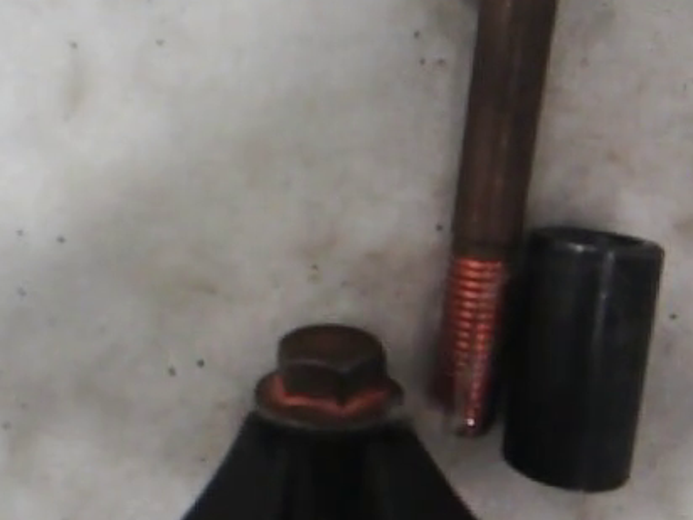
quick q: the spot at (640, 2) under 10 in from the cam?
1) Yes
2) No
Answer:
1)
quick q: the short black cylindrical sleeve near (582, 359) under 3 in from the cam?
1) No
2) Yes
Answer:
1)
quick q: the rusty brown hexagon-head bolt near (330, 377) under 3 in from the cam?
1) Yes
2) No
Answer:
2)
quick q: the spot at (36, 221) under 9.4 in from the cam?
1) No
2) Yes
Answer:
2)
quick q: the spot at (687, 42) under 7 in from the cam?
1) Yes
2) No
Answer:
1)
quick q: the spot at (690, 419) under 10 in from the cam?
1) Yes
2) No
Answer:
1)
